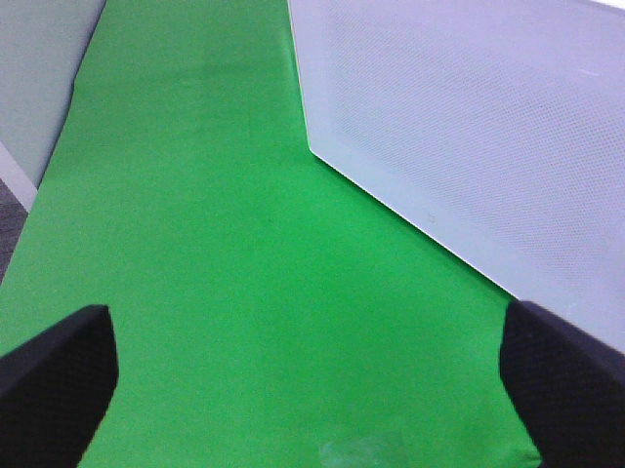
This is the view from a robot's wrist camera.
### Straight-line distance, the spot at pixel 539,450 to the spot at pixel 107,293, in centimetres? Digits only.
43.4

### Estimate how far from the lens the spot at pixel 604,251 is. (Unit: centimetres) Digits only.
29.9

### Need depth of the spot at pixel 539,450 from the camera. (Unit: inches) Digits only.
4.2

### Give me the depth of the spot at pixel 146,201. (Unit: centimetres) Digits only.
54.4

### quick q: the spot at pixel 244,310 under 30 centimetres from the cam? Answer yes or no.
No.

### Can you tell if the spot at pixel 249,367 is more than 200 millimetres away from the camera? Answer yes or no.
Yes.

